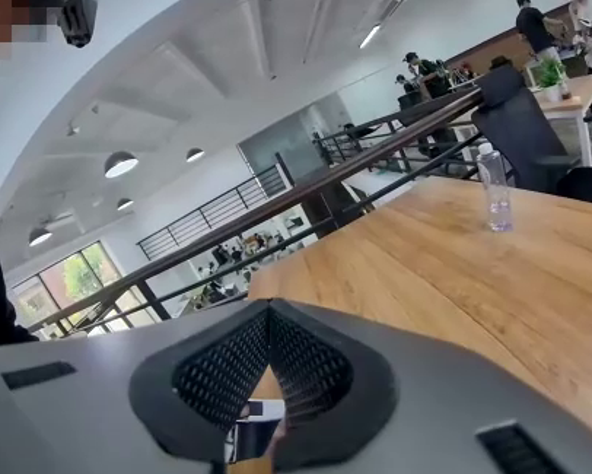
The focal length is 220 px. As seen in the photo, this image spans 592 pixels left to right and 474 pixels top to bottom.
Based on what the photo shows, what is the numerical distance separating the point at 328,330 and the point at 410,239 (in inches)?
27.34

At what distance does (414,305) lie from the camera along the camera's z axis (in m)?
0.48

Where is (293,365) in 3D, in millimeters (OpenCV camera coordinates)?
(0, 59, 97)

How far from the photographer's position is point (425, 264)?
566 millimetres

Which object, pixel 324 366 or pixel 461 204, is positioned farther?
pixel 461 204

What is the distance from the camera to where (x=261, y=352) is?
4.26 inches

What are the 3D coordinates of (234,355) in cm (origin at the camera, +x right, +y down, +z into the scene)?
(-2.6, 5.2, 9.1)

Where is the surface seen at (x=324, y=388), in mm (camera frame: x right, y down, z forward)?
(12, 58, 79)

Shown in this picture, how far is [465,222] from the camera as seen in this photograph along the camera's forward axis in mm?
599

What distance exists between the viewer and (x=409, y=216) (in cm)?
80.1

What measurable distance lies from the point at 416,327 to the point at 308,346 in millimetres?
450

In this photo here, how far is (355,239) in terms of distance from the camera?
2.821ft

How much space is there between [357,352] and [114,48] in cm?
146.9

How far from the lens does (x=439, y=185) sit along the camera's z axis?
2.837 feet

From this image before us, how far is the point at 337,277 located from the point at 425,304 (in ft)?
0.94

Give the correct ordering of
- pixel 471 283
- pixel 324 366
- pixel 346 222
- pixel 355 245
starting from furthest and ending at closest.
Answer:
pixel 346 222 → pixel 355 245 → pixel 471 283 → pixel 324 366

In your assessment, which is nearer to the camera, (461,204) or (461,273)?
(461,273)

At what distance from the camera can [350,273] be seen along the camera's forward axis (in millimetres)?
697

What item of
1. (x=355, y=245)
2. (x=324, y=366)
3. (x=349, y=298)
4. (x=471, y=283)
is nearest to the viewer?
(x=324, y=366)

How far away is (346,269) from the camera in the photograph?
2.397 feet

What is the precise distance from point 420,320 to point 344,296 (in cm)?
21.9

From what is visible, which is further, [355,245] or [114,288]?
[114,288]

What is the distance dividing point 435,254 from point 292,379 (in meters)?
0.61
